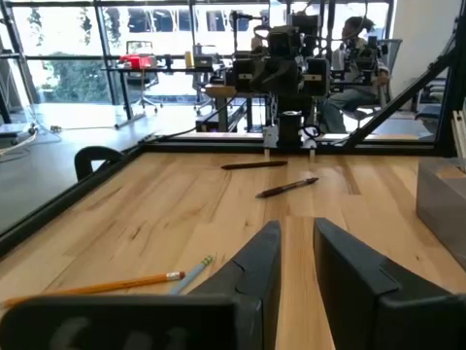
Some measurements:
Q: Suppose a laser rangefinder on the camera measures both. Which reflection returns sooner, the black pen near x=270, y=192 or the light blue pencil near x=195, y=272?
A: The light blue pencil
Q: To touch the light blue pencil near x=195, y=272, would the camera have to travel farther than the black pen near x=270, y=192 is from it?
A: No
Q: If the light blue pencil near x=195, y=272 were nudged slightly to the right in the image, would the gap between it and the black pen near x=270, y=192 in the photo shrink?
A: Yes
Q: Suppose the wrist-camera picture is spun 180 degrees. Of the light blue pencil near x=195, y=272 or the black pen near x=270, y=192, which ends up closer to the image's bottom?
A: The black pen
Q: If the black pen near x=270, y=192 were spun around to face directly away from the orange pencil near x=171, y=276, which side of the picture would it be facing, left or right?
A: Right
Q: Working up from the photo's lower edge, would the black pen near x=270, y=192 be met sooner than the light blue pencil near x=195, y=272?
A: No
